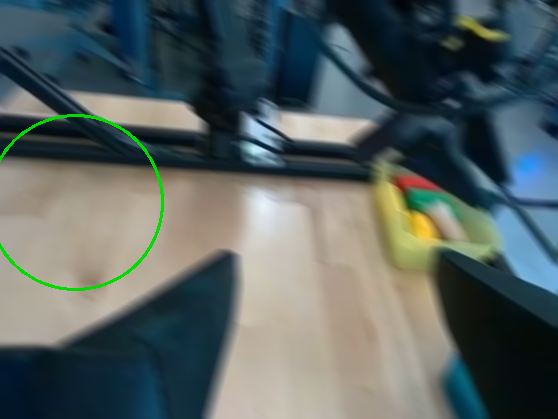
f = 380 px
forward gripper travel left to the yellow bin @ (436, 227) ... 373 mm
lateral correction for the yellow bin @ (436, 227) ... right
